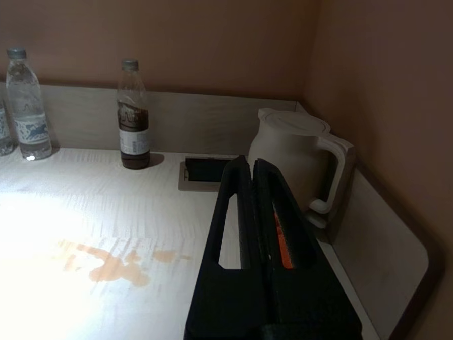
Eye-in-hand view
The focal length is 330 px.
To tow the orange-brown spill stain toward the nearer side edge of the picture, do you pull it right? -> no
Seen by the camera, which item is not farther left, the white kettle or the orange-brown spill stain? -> the white kettle
If this photo were printed and then turned round through a full circle, which side would the dark-filled bottle near [131, 92] be on, left or right? -> left
Which piece, right or left, would the white kettle land in if the picture were sliced top to bottom at a point between the white kettle and the dark-filled bottle near [131, 92]? -> right
